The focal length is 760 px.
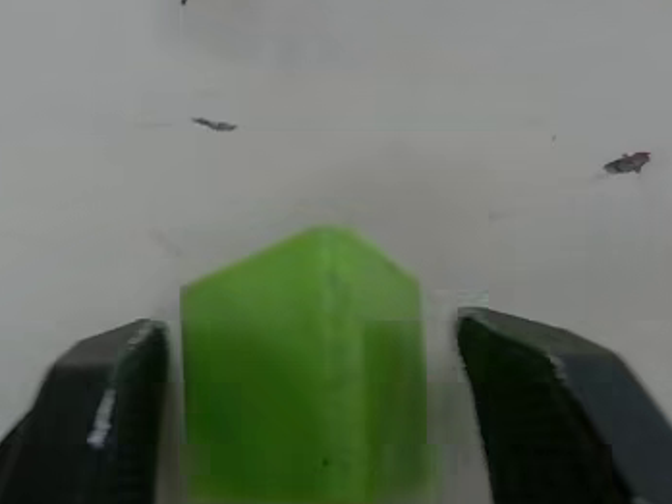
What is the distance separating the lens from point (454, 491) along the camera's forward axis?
0.096 m

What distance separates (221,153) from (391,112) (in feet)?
0.082

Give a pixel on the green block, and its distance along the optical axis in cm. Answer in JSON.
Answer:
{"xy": [304, 365], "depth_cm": 8.6}

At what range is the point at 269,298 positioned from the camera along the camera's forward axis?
9.0 centimetres

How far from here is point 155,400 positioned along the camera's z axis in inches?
3.60

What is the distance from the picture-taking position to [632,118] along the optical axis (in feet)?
0.374

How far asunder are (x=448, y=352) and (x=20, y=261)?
58 millimetres

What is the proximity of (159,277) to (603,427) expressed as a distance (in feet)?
0.186

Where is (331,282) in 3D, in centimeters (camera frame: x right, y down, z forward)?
(-0.1, 0.4, 8.7)

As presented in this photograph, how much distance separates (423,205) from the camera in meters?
0.106

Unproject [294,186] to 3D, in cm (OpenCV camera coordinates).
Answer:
(-0.6, -0.9, 10.5)

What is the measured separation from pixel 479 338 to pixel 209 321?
0.034 meters

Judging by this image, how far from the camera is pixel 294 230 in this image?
0.337ft

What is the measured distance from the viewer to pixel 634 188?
0.111m

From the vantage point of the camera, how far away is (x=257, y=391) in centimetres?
8.9
